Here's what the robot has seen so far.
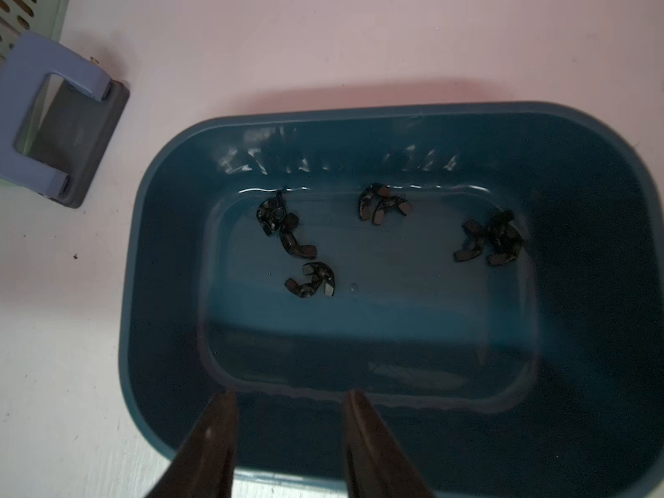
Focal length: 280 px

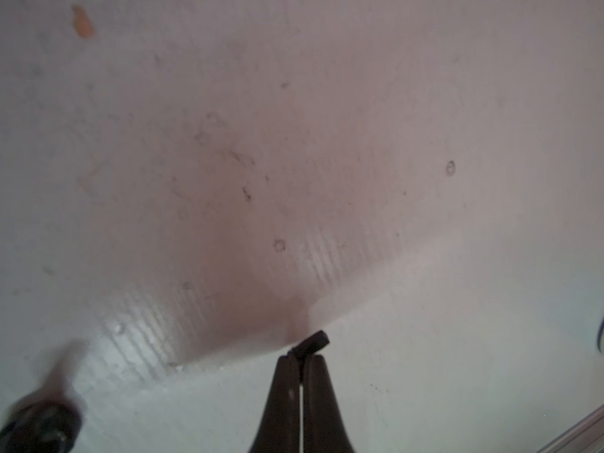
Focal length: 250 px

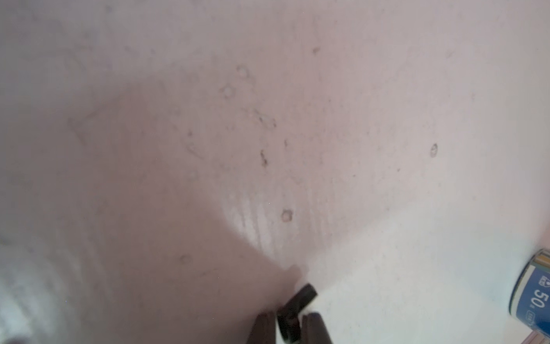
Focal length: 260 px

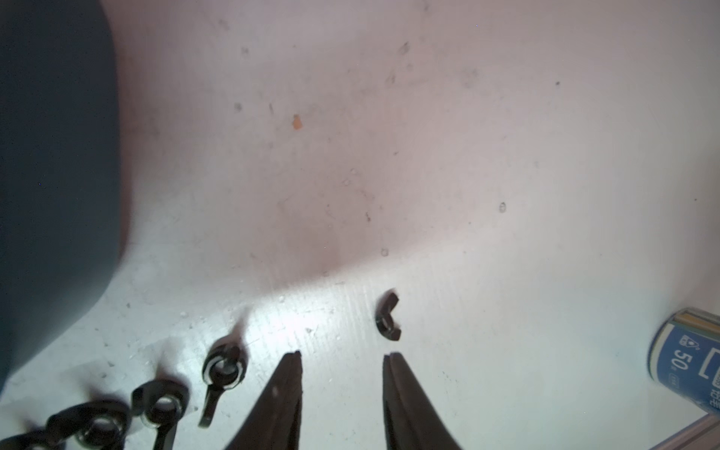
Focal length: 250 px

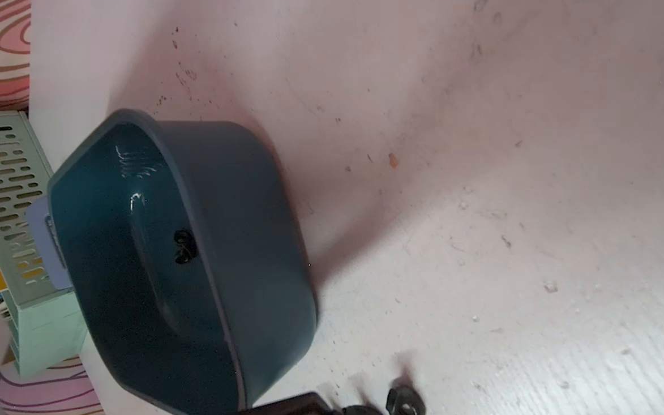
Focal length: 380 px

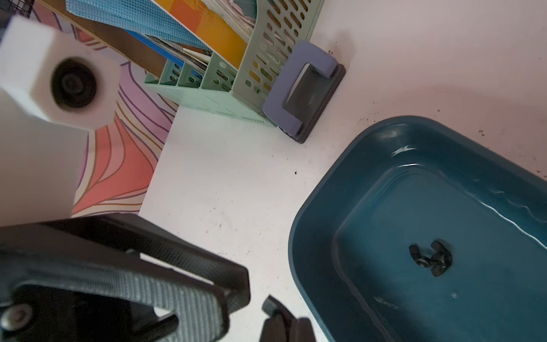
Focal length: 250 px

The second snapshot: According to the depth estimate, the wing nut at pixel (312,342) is 10.8 centimetres from the camera.
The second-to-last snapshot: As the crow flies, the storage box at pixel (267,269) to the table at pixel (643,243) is 15.3 centimetres.
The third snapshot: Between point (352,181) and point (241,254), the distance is 4.8 centimetres.
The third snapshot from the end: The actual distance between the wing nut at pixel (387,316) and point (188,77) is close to 14.6 centimetres.
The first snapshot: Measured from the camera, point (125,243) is 20.5 centimetres away.
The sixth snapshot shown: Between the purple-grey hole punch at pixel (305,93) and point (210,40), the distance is 13.2 centimetres.
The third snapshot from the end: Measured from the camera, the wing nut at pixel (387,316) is 14.5 centimetres away.
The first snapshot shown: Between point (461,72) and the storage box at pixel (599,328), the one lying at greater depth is point (461,72).
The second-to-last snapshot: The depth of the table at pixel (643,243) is 11.7 centimetres.
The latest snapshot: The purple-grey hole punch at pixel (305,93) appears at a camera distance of 35.4 centimetres.
